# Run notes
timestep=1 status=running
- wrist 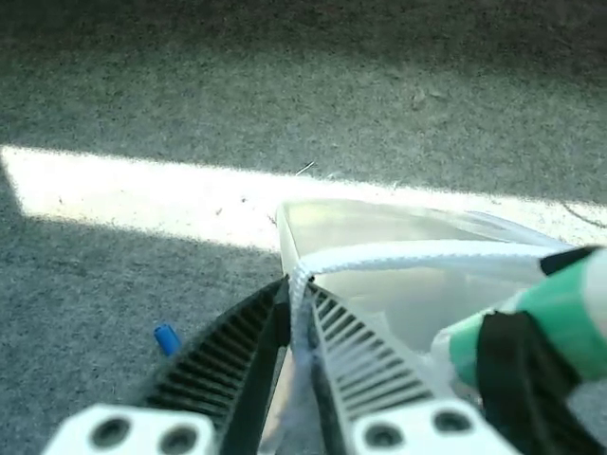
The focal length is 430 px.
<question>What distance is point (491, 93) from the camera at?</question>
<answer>343 mm.</answer>
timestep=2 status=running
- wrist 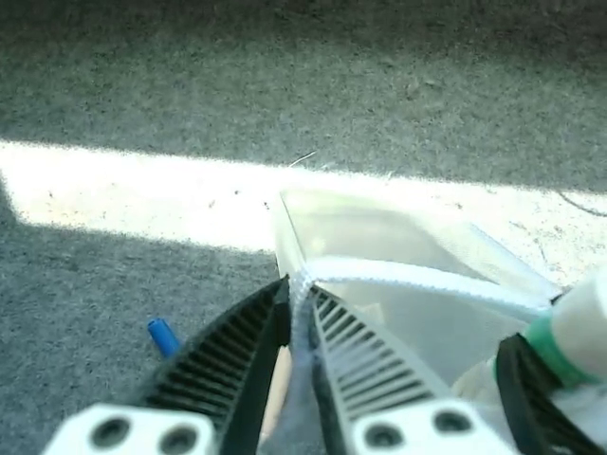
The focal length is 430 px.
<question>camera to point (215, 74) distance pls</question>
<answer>327 mm.</answer>
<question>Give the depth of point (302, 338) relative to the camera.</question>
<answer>132 mm.</answer>
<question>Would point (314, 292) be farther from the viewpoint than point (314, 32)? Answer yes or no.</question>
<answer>No.</answer>
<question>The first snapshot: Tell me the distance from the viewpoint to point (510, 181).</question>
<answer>323 mm.</answer>
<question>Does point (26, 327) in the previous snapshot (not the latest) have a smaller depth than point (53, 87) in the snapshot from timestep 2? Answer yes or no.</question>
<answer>Yes.</answer>
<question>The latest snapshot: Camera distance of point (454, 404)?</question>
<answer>79 mm.</answer>
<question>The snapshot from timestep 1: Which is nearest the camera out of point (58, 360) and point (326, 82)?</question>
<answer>Point (58, 360).</answer>
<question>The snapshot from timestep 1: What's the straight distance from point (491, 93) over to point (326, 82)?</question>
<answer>132 mm.</answer>
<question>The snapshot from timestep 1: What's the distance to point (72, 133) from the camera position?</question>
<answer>310 mm.</answer>
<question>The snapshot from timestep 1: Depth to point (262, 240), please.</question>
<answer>299 mm.</answer>
